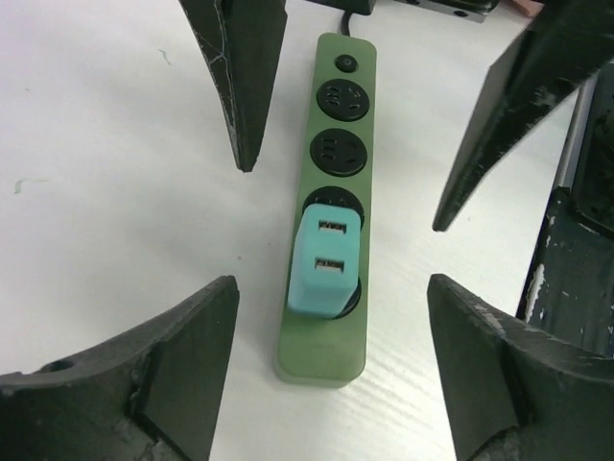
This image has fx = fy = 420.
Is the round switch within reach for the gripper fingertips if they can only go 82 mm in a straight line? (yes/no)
No.

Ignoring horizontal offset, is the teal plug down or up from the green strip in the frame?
Down.

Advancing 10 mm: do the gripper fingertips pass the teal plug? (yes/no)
No.

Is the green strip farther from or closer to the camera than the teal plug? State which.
Farther.

